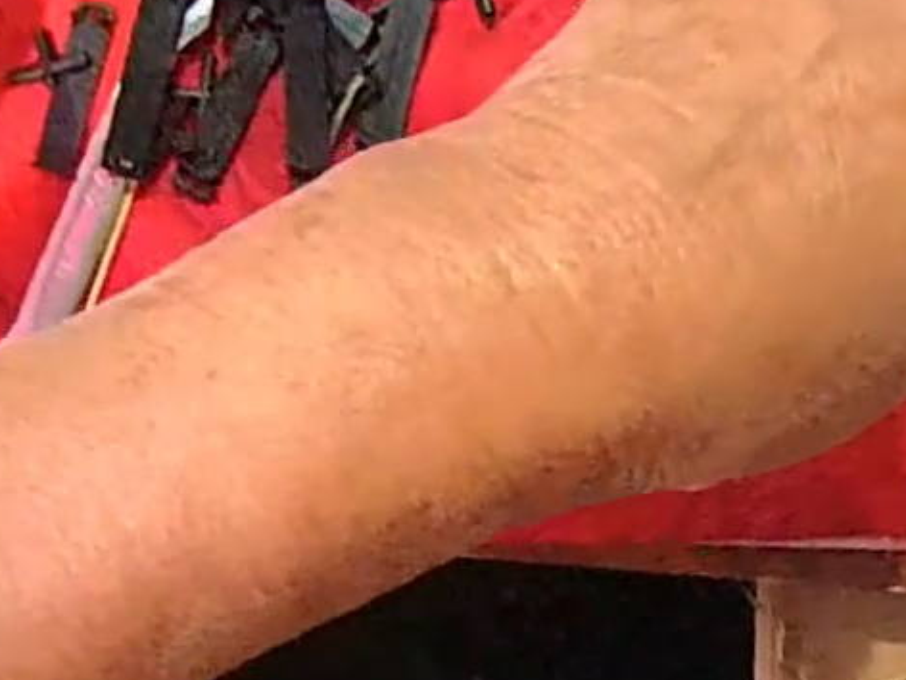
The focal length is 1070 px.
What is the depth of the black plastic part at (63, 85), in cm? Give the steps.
Edges: (87, 1), (44, 172)
Physical span ~ 4.3 cm
Span in the image = sqrt((87 - 44)**2 + (172 - 1)**2) = 176 px
Distance from the camera = focal length * physical span / span in the image = 1070 * 4.3 / 176 = 26.1 cm
